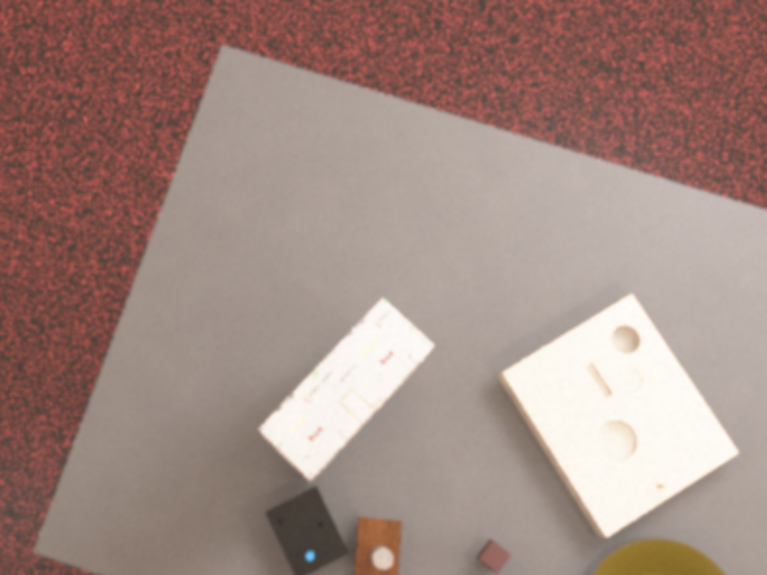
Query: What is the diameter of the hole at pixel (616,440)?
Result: about 5 centimeters
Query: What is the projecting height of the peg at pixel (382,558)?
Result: about 5 centimeters
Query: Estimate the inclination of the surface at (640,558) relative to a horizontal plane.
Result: about 27°
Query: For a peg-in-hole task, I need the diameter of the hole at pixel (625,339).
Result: about 4 centimeters
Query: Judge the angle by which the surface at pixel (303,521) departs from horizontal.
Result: about 0°
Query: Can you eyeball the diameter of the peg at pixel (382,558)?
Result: about 2 centimeters
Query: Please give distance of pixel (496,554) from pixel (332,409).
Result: about 32 centimeters
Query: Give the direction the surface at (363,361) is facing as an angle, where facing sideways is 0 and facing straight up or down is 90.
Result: about 90°
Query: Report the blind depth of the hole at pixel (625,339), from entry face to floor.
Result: about 2 centimeters
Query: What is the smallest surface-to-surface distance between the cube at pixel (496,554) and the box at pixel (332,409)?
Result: about 19 centimeters
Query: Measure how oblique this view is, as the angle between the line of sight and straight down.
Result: about 12°
